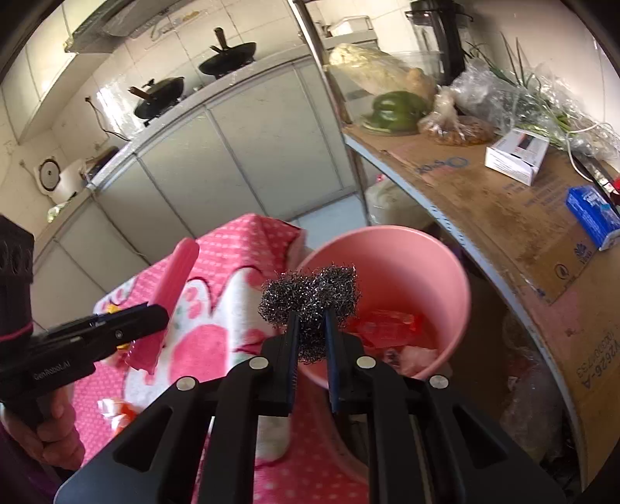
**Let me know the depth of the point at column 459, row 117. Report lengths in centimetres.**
28 centimetres

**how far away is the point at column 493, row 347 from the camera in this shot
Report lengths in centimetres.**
37 centimetres

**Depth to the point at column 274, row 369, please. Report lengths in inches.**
3 inches

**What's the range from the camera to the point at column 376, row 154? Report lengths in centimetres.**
37 centimetres

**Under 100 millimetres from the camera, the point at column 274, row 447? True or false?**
False

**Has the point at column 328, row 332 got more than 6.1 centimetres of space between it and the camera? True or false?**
True

